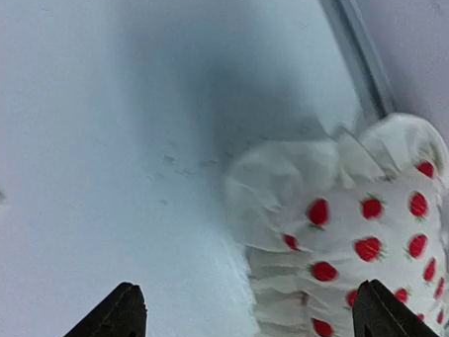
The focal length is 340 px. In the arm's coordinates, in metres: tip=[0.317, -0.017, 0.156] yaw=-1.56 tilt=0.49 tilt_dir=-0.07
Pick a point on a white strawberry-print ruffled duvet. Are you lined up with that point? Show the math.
White strawberry-print ruffled duvet: at (332, 214)
Where the gripper would land: (241, 209)
Offset right in the picture ~ 0.058 m
Offset up in the picture ~ -0.001 m
Picture right, in the arm's axes = (cos(yaw), sin(yaw)) = (cos(-1.56), sin(-1.56)) = (0.011, -1.000)
Picture up, in the arm's axes = (-sin(yaw), cos(yaw)) = (1.000, 0.011)
Move = offset right * picture right + offset up * picture up = 0.058 * (0.011, -1.000) + (-0.001) * (1.000, 0.011) = (0.000, -0.058) m
Target = tip + move = (0.317, -0.017) + (0.000, -0.058) = (0.317, -0.075) m
Distance to move = sqrt(0.000**2 + (-0.058)**2) = 0.058 m
Lined up (within 0.02 m)? 0.058 >= 0.02, so no
